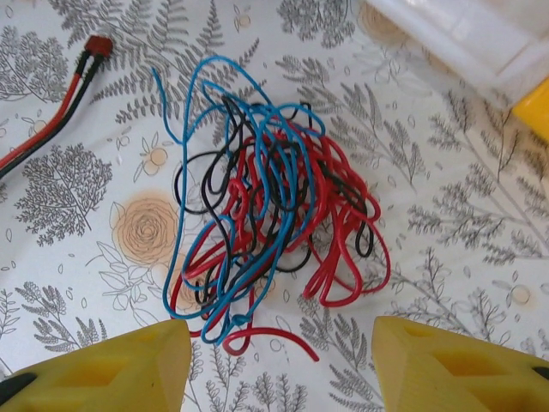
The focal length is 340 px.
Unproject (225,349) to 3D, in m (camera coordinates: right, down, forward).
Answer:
(-0.027, 0.075, 0.173)

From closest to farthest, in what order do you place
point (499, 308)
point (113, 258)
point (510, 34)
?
point (510, 34), point (499, 308), point (113, 258)

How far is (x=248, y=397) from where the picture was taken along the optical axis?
0.173 m

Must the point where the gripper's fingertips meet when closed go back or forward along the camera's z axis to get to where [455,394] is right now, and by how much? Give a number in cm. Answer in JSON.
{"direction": "back", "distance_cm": 3.8}

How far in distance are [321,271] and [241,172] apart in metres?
0.062

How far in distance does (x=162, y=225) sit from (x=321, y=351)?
0.111 m

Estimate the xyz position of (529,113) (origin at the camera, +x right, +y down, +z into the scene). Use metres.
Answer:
(0.116, -0.042, 0.152)

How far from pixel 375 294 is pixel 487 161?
0.314ft

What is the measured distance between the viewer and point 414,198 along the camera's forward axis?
0.182 meters

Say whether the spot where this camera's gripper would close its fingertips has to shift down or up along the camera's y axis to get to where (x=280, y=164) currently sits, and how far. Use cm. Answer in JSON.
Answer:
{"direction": "up", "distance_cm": 5.5}

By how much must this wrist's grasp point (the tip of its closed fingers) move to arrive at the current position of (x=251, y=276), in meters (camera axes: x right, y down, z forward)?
(-0.012, -0.004, 0.056)

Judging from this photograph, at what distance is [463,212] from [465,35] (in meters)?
0.088

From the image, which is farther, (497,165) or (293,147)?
(497,165)

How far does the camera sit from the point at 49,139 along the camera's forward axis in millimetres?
189

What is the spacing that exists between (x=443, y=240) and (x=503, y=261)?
3.2 centimetres

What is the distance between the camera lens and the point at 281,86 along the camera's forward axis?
19.9cm

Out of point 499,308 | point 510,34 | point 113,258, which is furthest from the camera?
point 113,258

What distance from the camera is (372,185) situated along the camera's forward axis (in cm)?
18.5

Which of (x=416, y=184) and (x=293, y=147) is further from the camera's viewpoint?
(x=416, y=184)

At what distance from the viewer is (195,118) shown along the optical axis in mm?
200

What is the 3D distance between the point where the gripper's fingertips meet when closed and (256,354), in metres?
0.094

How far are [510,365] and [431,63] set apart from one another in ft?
0.583

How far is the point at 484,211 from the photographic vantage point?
17.8cm

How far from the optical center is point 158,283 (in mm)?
186

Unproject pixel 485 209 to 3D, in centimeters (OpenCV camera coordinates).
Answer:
(11.2, 0.2, 17.8)

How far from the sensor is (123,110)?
20.4 centimetres
